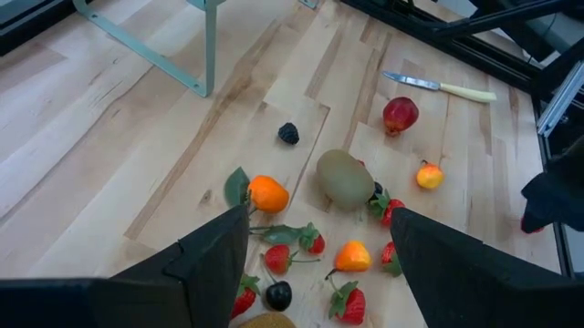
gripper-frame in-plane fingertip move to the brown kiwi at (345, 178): Right: 4 cm, down: 6 cm.
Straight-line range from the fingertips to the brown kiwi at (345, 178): 21 cm.
